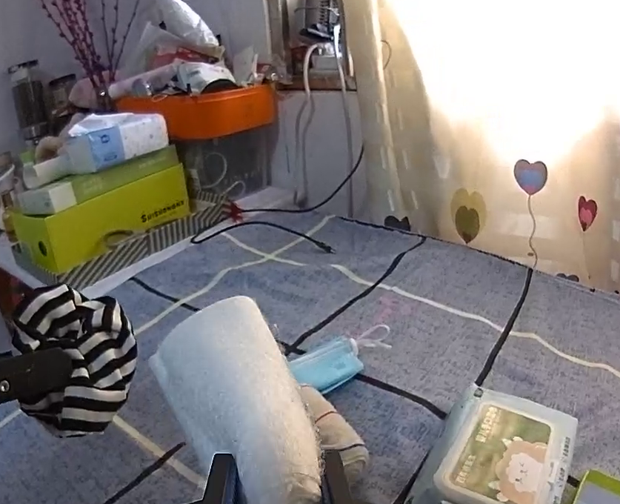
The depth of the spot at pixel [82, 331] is 8 inches.
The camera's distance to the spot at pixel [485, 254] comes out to 23 inches.
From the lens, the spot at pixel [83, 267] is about 22 inches away.
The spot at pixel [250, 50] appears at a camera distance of 32 inches.
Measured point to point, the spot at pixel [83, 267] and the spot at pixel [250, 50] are 20 inches apart.
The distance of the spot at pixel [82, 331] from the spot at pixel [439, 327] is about 14 inches.
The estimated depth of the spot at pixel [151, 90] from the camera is 30 inches.
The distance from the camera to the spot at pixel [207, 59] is 31 inches.
